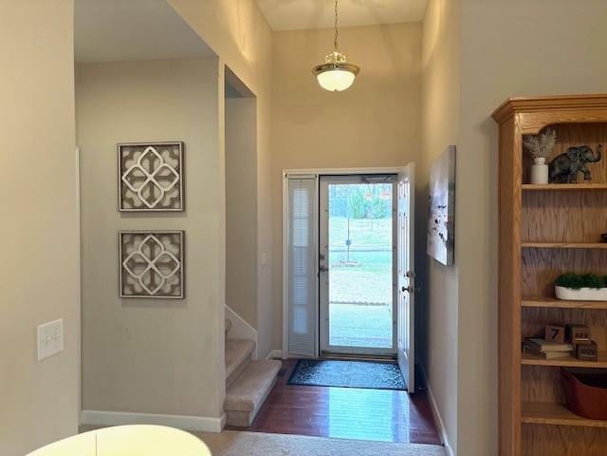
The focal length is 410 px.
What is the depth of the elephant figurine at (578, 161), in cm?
213.5
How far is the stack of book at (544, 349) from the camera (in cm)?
212.3
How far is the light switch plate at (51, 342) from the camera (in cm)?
139.1
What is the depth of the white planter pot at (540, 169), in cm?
210.7
